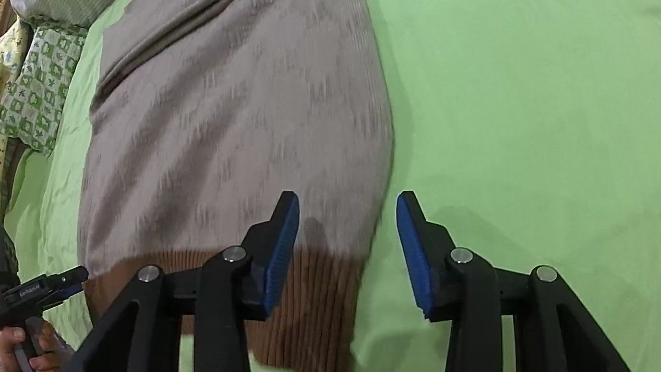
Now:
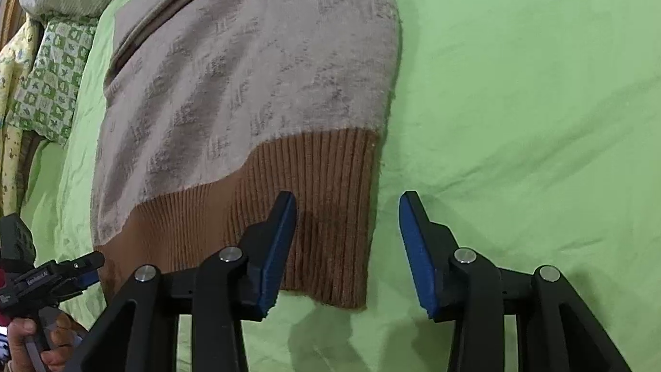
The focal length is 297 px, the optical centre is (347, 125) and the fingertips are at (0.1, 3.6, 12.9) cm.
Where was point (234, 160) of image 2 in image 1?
[223, 234]
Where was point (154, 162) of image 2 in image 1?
[142, 221]
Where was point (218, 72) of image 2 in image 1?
[205, 138]
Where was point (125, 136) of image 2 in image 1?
[112, 180]
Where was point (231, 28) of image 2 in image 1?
[219, 84]
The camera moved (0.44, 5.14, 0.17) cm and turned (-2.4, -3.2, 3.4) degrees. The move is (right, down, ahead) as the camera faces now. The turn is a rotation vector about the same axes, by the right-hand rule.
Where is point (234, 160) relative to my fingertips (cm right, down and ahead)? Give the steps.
Same point in image 1: (223, 234)
Lens distortion: too large to triangulate
Estimated depth ≈ 18.1 cm
Right of the camera ≈ -7.3 cm
Down from the camera ≈ 2.2 cm
From the fingertips = (right, down, depth) - fingertips = (-7.3, 2.2, 18.1) - (0.1, 3.6, 12.9) = (-7.4, -1.4, 5.2) cm
Is that point where the fingertips would close? no
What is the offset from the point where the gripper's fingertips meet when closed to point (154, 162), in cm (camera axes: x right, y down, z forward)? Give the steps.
Same point in image 1: (142, 221)
Lens distortion: too large to triangulate
Estimated depth ≈ 20.8 cm
Right of the camera ≈ -16.1 cm
Down from the camera ≈ 3.0 cm
From the fingertips = (right, down, depth) - fingertips = (-16.1, 3.0, 20.8) - (0.1, 3.6, 12.9) = (-16.2, -0.6, 7.9) cm
Is that point where the fingertips would close? no
